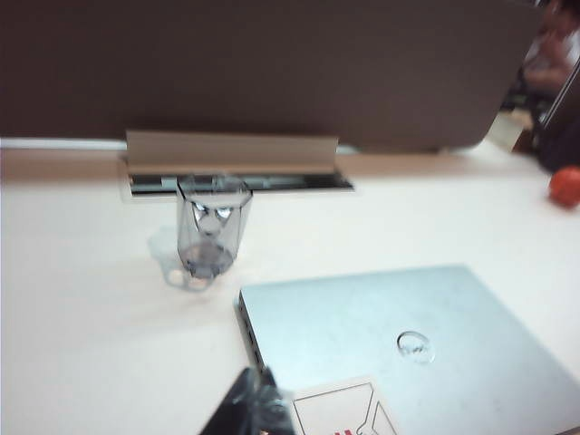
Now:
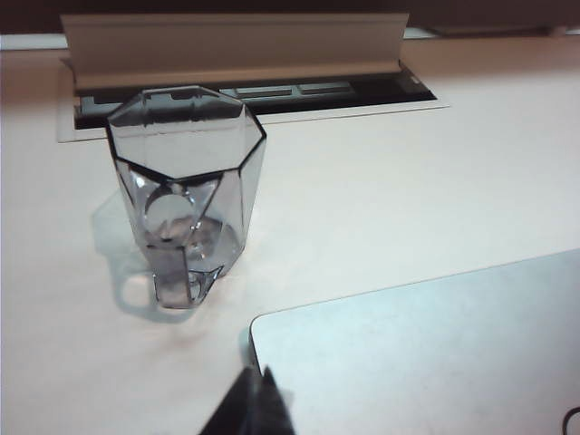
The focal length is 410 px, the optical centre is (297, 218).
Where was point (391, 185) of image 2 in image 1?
[323, 234]
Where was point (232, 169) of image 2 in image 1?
[237, 208]
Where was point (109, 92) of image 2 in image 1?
[148, 177]
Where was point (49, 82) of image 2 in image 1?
[112, 169]
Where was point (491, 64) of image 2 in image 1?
[395, 171]
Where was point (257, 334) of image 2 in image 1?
[244, 293]
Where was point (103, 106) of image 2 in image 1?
[147, 184]
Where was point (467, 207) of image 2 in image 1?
[367, 248]
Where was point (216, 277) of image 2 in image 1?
[220, 271]
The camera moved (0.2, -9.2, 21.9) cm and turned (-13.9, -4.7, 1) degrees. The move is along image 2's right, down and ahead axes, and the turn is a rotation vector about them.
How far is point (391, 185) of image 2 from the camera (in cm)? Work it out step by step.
Match in image 1: (323, 234)
Lens distortion: small
With the camera's turn undone = (323, 234) rotated by (13.9, 4.7, -1) degrees = (357, 132)
Parallax in y = 132 - 185 = -53 px
Pixels from centre = 132 - 218 = -86 px
Depth = (focal length * move down - pixels from centre * move ahead) / parallax = (410 * (-9.2) - (-86) * 21.9) / (-53) = (-3772 - (-1883.4)) / (-53) = -1888.6 / (-53) = 35.6 cm
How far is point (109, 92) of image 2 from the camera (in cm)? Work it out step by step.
Match in image 1: (148, 177)
Lens distortion: small
With the camera's turn undone = (148, 177) rotated by (13.9, 4.7, -1) degrees = (177, 77)
Parallax in x = 177 - 109 = 68 px
Pixels from centre = 177 - 297 = -120 px
Depth = (focal length * move right - pixels from centre * move ahead) / parallax = (410 * 0.2 - (-120) * 21.9) / 68 = (82 - (-2628)) / 68 = 2710 / 68 = 39.9 cm
